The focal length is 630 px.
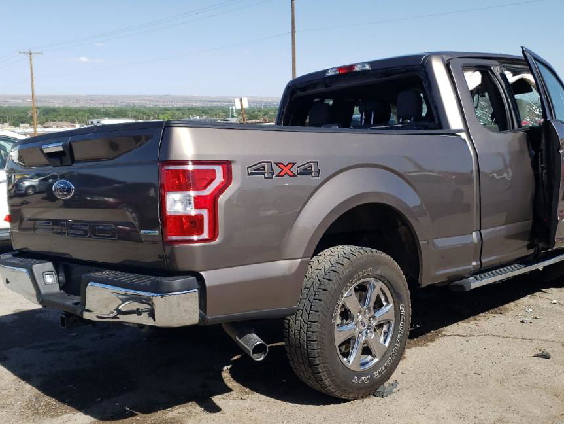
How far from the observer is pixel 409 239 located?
4097mm

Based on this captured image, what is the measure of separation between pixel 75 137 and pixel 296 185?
4.19 ft

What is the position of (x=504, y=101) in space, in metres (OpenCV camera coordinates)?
(1.76, -0.88, 4.93)

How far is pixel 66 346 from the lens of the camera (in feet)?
16.4

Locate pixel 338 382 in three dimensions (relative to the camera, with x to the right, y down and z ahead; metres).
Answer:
(0.32, 0.95, 3.50)

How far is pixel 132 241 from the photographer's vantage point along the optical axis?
326 centimetres

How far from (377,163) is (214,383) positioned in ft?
5.75

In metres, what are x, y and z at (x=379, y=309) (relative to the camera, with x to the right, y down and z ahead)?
(0.60, 0.60, 3.82)

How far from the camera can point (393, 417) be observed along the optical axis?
348 cm

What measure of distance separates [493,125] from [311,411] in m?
2.50

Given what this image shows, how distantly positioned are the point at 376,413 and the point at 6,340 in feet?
10.5

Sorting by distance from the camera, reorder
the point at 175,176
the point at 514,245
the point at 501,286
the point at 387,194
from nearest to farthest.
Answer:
the point at 175,176 < the point at 387,194 < the point at 514,245 < the point at 501,286

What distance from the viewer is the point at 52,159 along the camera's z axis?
379cm

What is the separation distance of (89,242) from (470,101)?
2.80 metres

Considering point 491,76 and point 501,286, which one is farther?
point 501,286

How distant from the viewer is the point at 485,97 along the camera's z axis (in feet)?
16.0

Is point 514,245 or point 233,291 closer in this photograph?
point 233,291

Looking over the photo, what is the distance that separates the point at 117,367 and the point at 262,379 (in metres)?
1.08

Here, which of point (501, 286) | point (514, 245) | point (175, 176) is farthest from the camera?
point (501, 286)

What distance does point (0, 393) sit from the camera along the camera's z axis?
13.4 ft

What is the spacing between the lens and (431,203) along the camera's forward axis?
4.06 metres

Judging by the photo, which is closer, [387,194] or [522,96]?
[387,194]

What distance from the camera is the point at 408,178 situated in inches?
155
